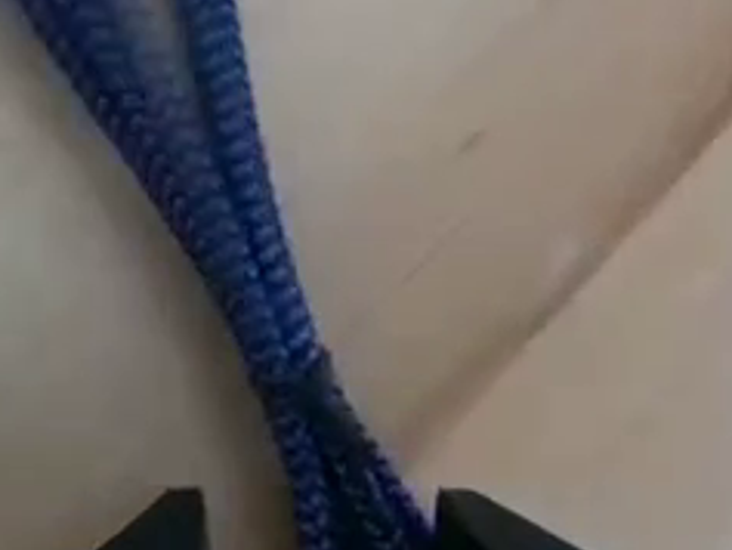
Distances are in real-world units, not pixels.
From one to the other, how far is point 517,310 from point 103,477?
5.8 cm

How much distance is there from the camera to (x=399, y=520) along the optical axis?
112 mm

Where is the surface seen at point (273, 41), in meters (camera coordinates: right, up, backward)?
(-0.012, 0.028, -0.123)

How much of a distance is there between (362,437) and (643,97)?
0.228 feet

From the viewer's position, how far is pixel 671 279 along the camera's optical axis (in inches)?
5.76

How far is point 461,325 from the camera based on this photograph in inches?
5.07

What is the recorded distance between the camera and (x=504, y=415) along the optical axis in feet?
0.425

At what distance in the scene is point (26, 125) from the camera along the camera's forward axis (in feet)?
0.353

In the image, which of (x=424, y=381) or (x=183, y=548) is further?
(x=424, y=381)

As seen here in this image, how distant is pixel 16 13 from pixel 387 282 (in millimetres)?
53

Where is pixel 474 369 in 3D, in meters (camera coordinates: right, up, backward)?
(0.013, -0.012, -0.129)

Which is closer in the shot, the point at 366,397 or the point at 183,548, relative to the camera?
the point at 183,548

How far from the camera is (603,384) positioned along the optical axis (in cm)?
13.8

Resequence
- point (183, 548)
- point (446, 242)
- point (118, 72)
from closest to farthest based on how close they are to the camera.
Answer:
point (183, 548) → point (118, 72) → point (446, 242)

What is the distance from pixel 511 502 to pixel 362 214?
41 millimetres

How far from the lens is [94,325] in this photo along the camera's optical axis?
107 mm

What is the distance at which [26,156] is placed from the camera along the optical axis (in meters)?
0.107

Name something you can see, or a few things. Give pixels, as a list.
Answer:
- strands (313, 536)
